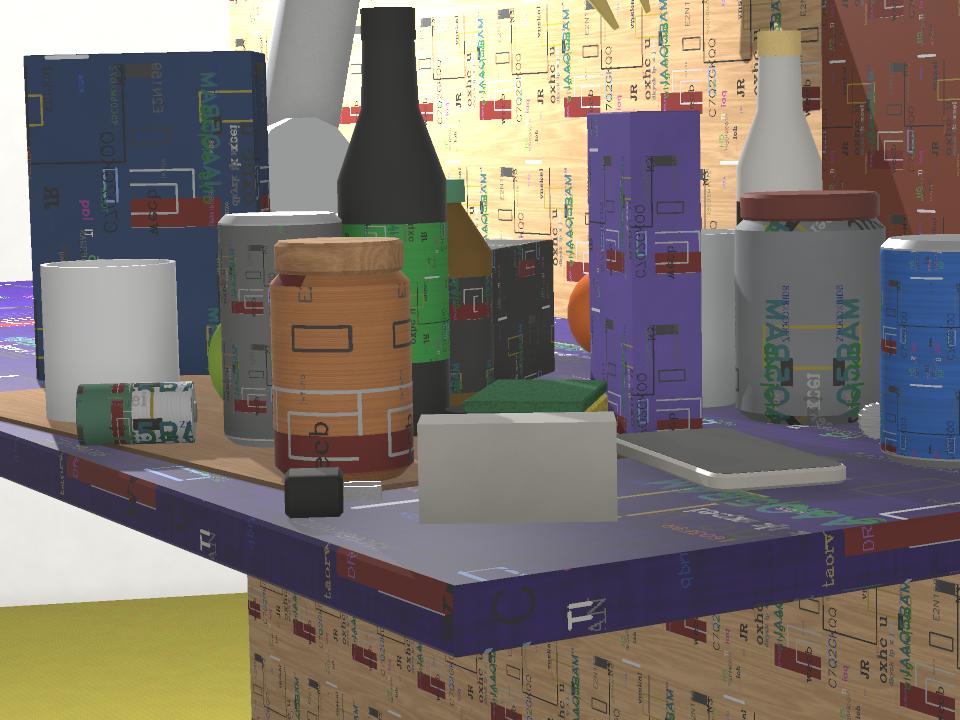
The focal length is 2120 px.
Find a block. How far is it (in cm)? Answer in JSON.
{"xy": [517, 467], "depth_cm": 90.1}
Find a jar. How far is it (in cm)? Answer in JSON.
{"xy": [807, 306], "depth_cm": 116.8}
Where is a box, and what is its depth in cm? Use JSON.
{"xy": [145, 168], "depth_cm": 145.3}
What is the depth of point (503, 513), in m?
0.903
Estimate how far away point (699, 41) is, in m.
1.831
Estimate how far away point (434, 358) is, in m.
1.151
